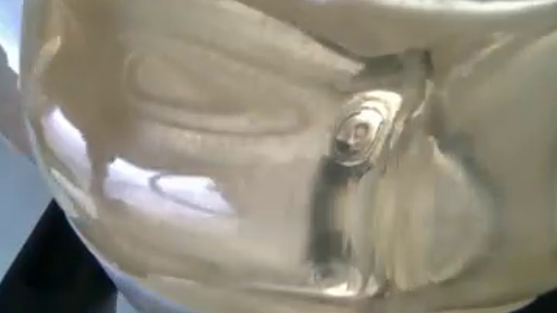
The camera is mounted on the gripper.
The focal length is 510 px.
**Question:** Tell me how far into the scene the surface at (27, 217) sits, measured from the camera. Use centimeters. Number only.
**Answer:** 140.4

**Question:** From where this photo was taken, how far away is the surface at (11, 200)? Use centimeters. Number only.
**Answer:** 144.3

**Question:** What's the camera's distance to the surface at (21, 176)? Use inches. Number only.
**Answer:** 57.3

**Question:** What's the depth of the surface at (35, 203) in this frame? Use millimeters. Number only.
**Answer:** 1405

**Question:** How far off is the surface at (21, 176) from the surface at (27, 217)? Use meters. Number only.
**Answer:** 0.136

